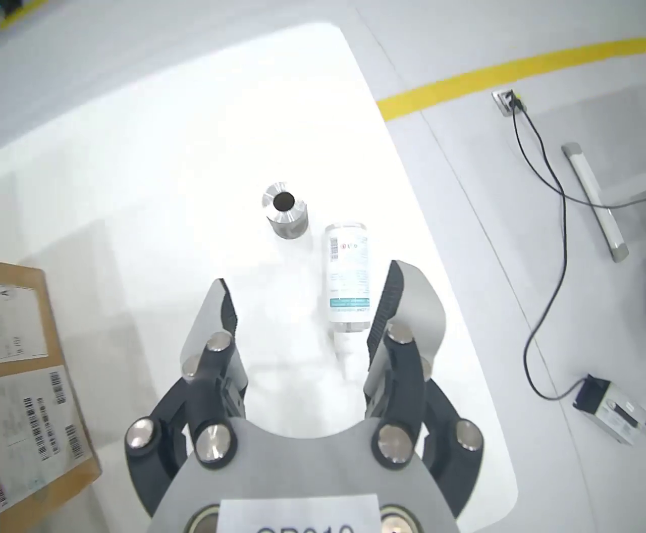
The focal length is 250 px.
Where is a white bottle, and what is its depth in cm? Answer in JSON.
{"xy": [348, 276], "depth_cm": 20.7}
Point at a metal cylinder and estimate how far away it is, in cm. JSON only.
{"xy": [285, 211], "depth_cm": 20.4}
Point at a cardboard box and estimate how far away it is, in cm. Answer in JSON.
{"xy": [59, 465], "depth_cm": 20.3}
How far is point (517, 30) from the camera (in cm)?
102.3
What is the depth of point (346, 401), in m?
0.234
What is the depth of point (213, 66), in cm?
28.0
